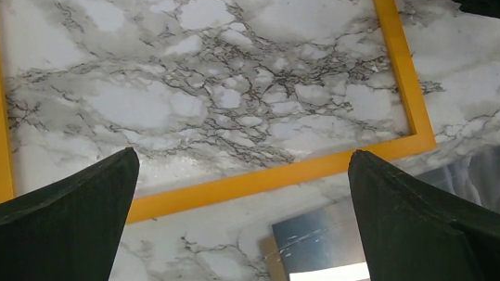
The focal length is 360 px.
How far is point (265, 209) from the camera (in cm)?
36.7
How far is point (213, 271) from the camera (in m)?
0.347
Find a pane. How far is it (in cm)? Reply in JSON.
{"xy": [213, 44], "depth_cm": 39.0}
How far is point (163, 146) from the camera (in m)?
0.361
